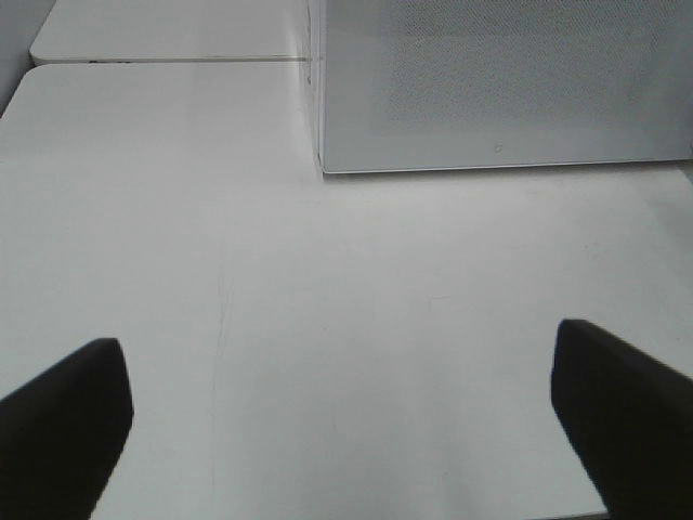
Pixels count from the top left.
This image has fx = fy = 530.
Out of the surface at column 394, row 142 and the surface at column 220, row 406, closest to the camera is the surface at column 220, row 406.
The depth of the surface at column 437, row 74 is 17.7 in.
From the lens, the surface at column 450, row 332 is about 16.7 in away.
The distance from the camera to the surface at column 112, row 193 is 20.7 in.
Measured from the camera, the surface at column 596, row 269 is 18.4 in away.
